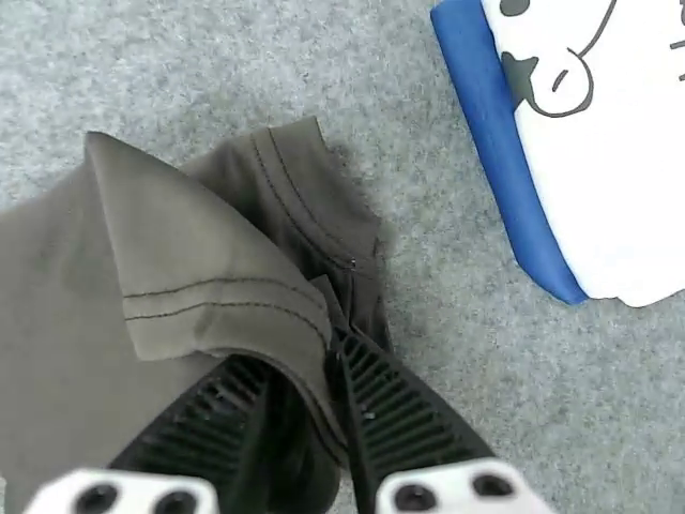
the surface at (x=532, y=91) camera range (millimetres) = 186
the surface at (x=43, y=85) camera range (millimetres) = 198
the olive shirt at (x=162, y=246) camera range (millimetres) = 125
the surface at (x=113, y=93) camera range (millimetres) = 201
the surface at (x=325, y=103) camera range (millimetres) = 213
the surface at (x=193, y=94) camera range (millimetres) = 205
